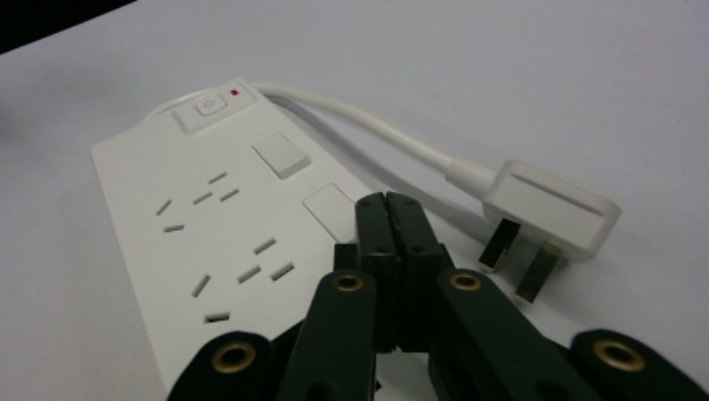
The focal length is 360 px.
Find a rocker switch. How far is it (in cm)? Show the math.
Location: (330, 208)
Endpoints: (322, 226), (351, 200)
Span in the image = √((351 − 322)² + (226 − 200)²) = 39 px
Real span ≈ 1.3 cm
Depth = focal length × real span ÷ span in the image = 360 × 1.3 ÷ 39 = 12.0 cm
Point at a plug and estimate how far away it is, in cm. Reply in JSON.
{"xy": [554, 211], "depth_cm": 10.4}
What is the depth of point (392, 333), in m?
0.08
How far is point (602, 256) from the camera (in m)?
0.13
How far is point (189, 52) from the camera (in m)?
0.29
